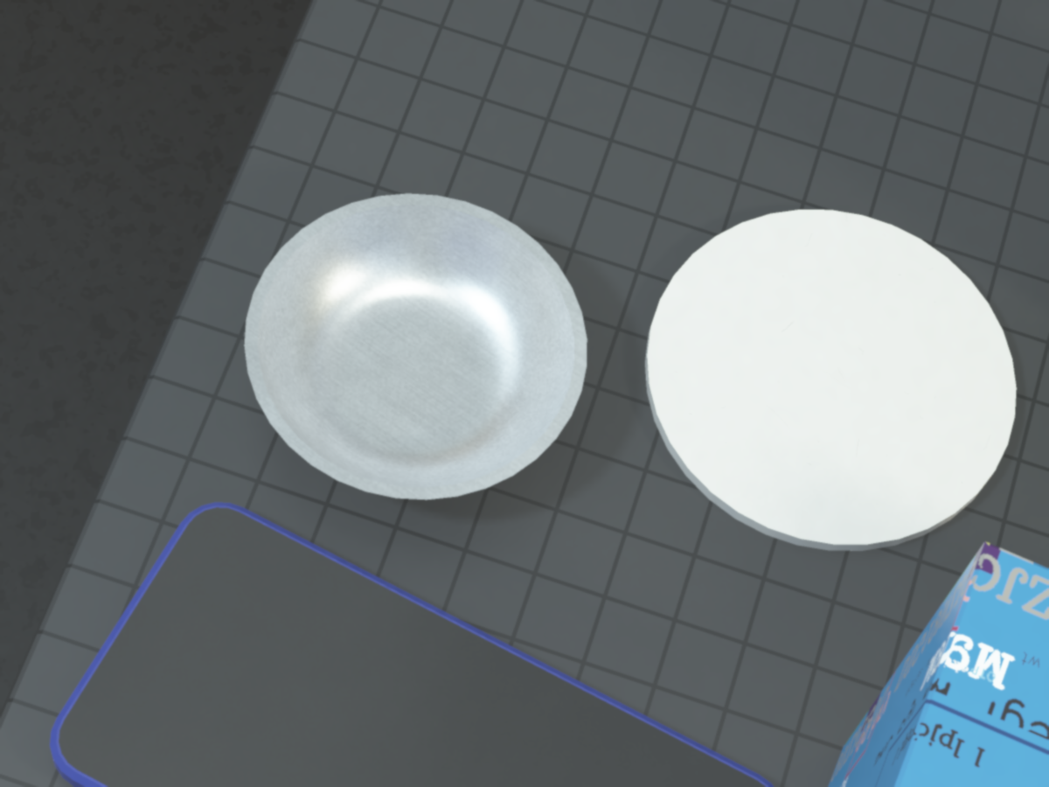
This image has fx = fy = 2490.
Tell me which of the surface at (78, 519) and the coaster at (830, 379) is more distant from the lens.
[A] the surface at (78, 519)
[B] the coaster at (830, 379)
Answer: A
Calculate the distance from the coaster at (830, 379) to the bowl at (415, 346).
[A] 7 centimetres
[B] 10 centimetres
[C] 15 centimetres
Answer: B
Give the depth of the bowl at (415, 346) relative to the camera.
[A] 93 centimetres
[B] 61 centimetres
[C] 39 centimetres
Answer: B
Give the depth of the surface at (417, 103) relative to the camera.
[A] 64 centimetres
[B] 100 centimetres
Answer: A
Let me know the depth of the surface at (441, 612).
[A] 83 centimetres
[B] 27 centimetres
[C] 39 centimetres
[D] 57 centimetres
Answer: D
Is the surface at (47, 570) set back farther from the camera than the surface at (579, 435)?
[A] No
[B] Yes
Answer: B
